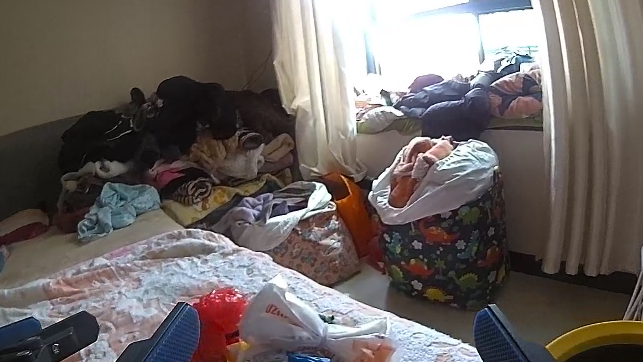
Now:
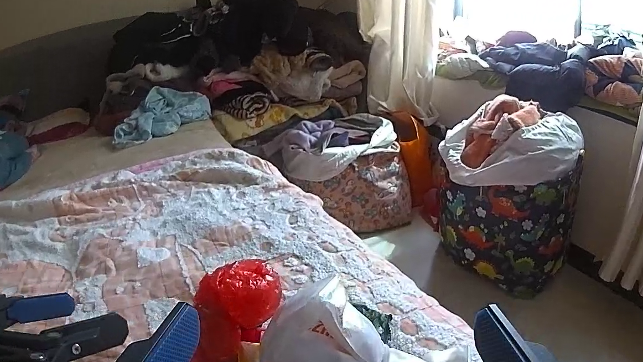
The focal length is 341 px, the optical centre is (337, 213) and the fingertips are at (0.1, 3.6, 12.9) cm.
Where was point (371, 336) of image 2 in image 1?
[310, 312]
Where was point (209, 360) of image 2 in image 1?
[205, 361]
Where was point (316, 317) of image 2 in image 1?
[269, 300]
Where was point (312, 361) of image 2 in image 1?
[274, 331]
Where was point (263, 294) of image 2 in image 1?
[235, 305]
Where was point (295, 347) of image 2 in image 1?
[260, 323]
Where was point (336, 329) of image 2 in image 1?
[283, 304]
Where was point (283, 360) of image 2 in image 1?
[255, 332]
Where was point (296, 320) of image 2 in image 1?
[256, 304]
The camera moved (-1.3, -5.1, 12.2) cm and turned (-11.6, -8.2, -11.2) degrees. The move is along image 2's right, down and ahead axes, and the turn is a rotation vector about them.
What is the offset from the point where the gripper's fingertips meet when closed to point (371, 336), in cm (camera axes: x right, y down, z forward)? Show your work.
Same point in image 1: (310, 312)
Lens distortion: small
Without the rotation = (310, 312) rotated by (11.6, 8.2, 11.2) degrees = (347, 238)
Shift in y = 238 - 336 = -98 px
Pixels from centre = 238 - 213 = 25 px
Depth = (focal length * move down - pixels from centre * move ahead) / shift = (341 * (-5.1) - 25 * 12.2) / (-98) = (-1739.1 - 305) / (-98) = -2044.1 / (-98) = 20.9 cm
Right of the camera ≈ 2.2 cm
Down from the camera ≈ 7.9 cm
From the fingertips = (right, down, depth) - fingertips = (2.2, 7.9, 20.9) - (0.1, 3.6, 12.9) = (2.1, 4.3, 8.0) cm
If I closed now, would that point be between the fingertips? no
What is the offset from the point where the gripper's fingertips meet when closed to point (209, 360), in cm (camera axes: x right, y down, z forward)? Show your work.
Same point in image 1: (205, 361)
Lens distortion: noticeable, but triangulation still works here
Without the rotation = (205, 361) rotated by (11.6, 8.2, 11.2) degrees = (247, 260)
Shift in y = 260 - 360 = -100 px
Pixels from centre = 260 - 213 = 47 px
Depth = (focal length * move down - pixels from centre * move ahead) / shift = (341 * (-5.1) - 47 * 12.2) / (-100) = (-1739.1 - 573.4) / (-100) = -2312.5 / (-100) = 23.1 cm
Right of the camera ≈ -9.8 cm
Down from the camera ≈ 11.2 cm
From the fingertips = (right, down, depth) - fingertips = (-9.8, 11.2, 23.1) - (0.1, 3.6, 12.9) = (-9.9, 7.6, 10.2) cm
If I closed now, would that point be between the fingertips? no
